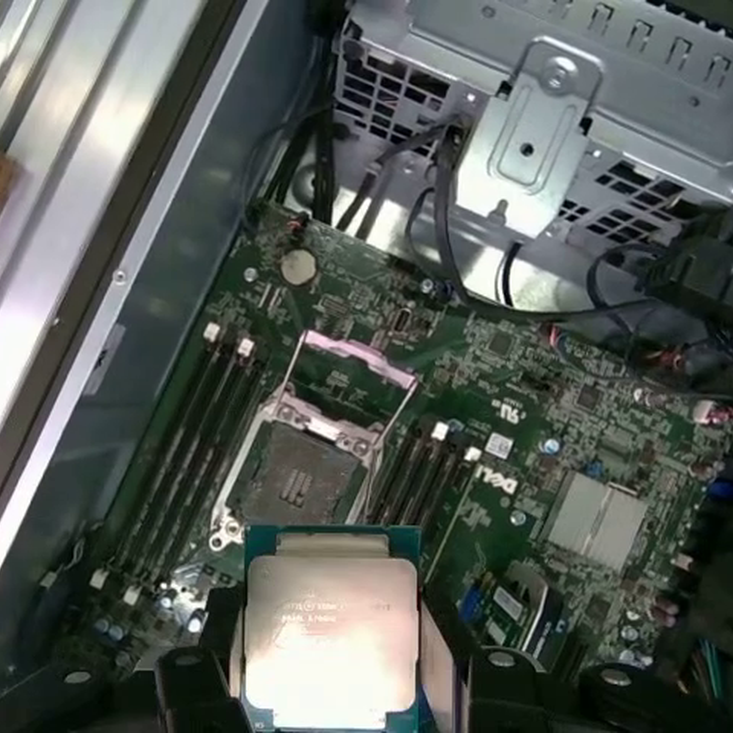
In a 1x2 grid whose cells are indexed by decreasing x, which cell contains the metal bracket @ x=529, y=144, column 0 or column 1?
column 0
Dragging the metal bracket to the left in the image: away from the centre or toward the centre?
toward the centre
